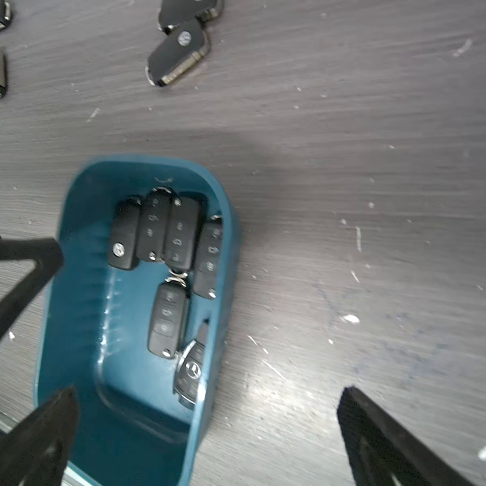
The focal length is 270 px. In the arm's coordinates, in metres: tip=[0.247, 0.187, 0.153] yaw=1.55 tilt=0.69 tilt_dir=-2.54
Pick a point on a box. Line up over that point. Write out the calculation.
Box: pixel (122, 340)
Where the gripper would land: (294, 325)
Offset right in the picture ≈ -0.174 m
Offset up in the picture ≈ -0.029 m
Picture right, in the arm's axes = (cos(yaw), sin(yaw)) = (cos(1.55), sin(1.55)) = (0.021, 1.000)
Picture up, in the arm's axes = (-sin(yaw), cos(yaw)) = (-1.000, 0.021)
Move = offset right * picture right + offset up * picture up = -0.174 * (0.021, 1.000) + (-0.029) * (-1.000, 0.021) = (0.025, -0.175) m
Goal = tip + move = (0.247, 0.187) + (0.025, -0.175) = (0.272, 0.012) m
Length of the move = sqrt(0.025^2 + (-0.175)^2) = 0.177 m
Lined up to begin with (within 0.02 m)? 0.177 >= 0.02, so no
